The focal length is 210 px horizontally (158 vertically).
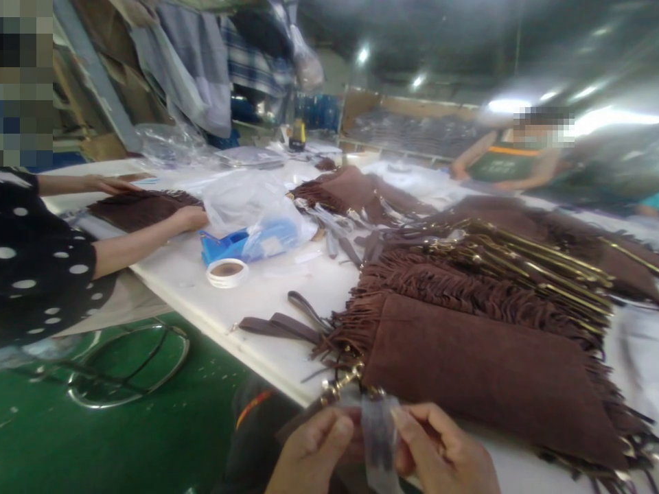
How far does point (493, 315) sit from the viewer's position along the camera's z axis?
33.9 cm

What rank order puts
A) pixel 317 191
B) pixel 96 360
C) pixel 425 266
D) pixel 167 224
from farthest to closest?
pixel 96 360 > pixel 317 191 > pixel 167 224 > pixel 425 266

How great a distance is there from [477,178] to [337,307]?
1.682 meters

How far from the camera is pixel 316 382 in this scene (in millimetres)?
298

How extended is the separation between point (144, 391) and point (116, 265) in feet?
2.879

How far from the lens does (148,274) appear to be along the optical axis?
18.50 inches

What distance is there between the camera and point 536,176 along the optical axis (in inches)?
55.64

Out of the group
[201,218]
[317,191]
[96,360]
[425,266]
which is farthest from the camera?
[96,360]

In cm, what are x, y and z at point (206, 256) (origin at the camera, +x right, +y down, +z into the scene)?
(-26.6, 2.7, 46.7)

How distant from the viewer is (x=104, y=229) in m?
0.556

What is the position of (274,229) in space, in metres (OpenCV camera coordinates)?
(-0.123, -0.052, 0.481)

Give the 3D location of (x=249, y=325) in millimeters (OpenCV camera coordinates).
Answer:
(-128, 167, 342)

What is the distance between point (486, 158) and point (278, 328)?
1872 millimetres

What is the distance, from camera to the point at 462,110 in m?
2.297

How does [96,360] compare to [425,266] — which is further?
[96,360]

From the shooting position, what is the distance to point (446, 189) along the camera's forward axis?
46.26 inches

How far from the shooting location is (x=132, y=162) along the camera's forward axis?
36.59 inches

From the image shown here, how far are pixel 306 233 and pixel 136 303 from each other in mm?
493

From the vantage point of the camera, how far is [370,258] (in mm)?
525

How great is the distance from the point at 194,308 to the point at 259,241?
0.680 ft

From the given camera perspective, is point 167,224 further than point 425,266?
Yes

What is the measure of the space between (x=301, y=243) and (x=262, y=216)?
0.502ft

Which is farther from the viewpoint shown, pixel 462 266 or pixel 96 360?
pixel 96 360
